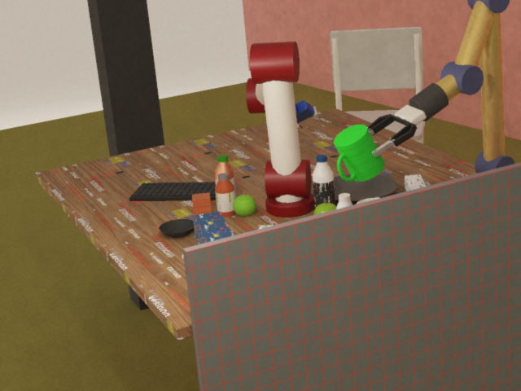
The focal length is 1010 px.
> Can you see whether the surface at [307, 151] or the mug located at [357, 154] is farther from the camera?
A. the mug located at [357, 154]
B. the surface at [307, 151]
B
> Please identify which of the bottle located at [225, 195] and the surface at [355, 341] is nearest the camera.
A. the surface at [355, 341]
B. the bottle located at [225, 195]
A
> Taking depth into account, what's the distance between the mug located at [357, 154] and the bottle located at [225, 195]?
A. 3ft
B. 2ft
B
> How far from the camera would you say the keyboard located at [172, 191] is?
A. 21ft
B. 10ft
B
